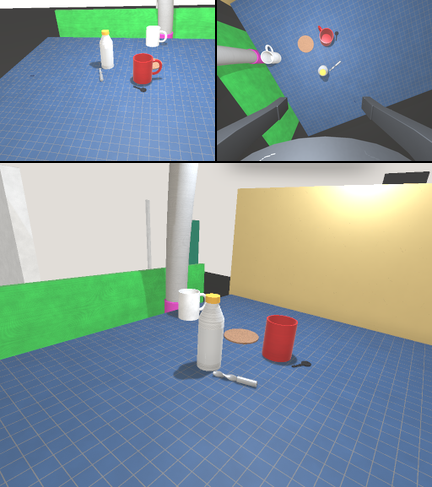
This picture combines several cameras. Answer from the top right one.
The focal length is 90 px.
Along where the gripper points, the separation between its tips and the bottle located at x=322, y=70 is 11.6 inches.
